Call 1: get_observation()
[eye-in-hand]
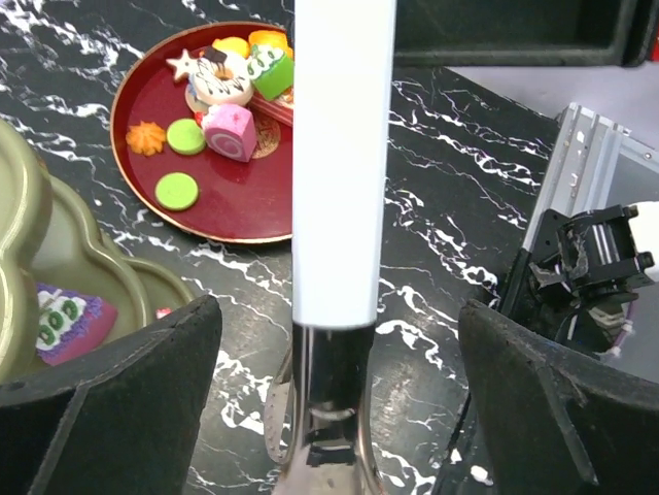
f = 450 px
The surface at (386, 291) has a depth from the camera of 49 centimetres.
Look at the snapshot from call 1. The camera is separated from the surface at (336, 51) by 9 centimetres.
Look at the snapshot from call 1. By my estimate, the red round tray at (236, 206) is 50 centimetres from the camera.
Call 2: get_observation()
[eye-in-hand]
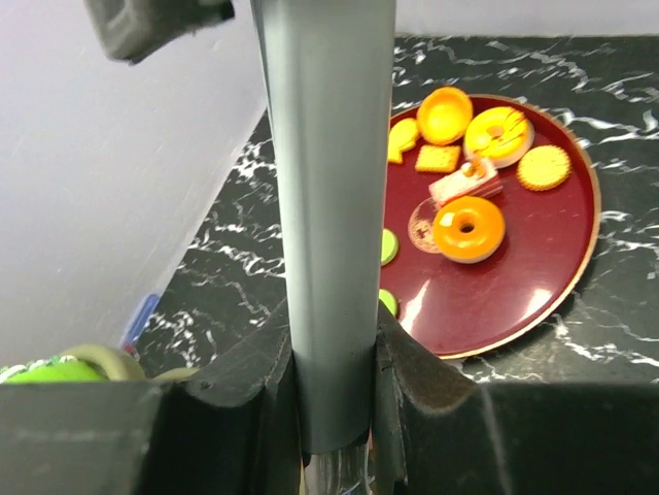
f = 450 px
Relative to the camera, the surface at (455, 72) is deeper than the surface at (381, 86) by 49 centimetres.
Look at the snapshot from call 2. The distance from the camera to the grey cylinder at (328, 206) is 8 centimetres.
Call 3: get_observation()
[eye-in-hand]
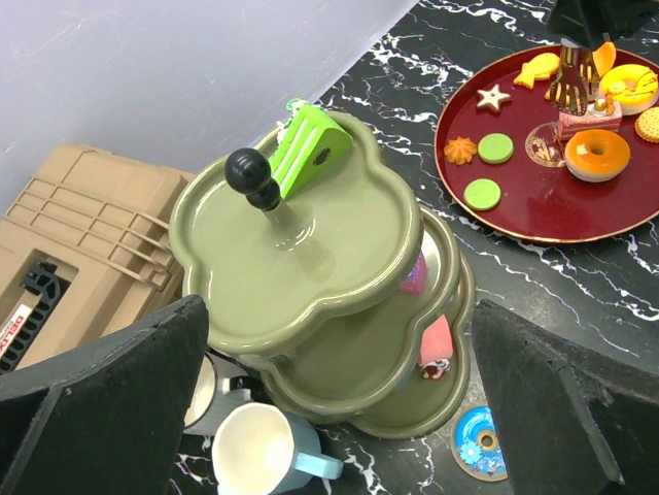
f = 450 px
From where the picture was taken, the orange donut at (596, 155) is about 50 centimetres away.
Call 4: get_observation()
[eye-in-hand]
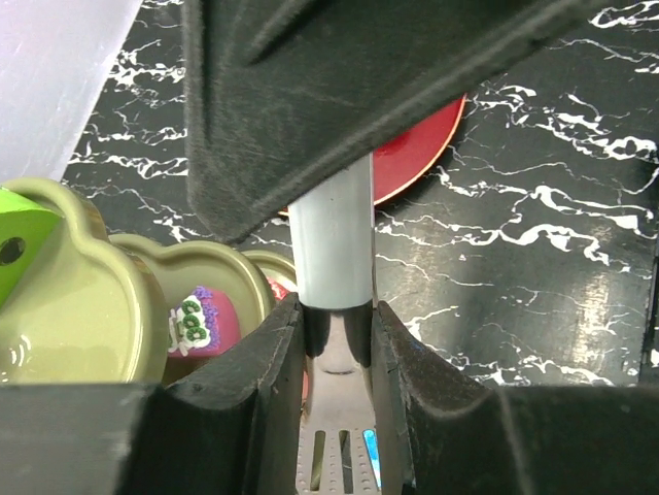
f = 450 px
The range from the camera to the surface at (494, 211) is 44 centimetres.
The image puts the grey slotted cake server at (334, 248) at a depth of 12 centimetres.
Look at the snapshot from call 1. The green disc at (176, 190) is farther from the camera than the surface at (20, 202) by 27 centimetres.
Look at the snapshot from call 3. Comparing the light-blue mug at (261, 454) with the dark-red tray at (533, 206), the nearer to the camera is the light-blue mug.
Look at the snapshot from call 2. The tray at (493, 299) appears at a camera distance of 42 centimetres.
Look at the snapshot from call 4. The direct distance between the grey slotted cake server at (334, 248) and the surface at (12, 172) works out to 62 centimetres.
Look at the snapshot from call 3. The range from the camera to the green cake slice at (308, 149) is 32 centimetres.
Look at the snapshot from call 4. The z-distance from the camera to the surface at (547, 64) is 47 centimetres.
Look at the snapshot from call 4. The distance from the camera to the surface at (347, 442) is 14 centimetres.
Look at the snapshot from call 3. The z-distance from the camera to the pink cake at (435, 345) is 45 centimetres.
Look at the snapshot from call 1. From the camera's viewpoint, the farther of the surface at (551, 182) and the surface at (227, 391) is the surface at (551, 182).
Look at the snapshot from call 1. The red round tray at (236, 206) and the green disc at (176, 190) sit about 7 centimetres from each other.
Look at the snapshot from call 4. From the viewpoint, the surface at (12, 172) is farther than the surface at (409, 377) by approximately 50 centimetres.
